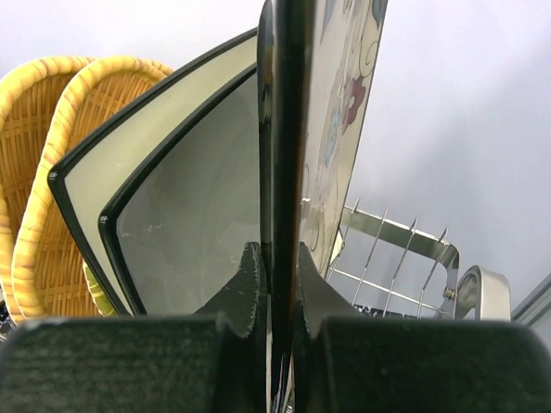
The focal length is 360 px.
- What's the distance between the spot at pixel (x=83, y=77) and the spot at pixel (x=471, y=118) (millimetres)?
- about 405 millimetres
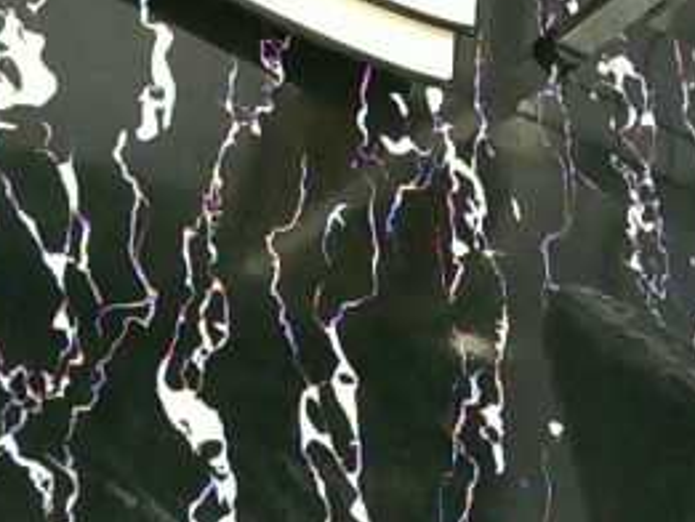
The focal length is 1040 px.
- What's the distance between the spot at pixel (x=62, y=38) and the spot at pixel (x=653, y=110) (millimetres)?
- about 302 millimetres
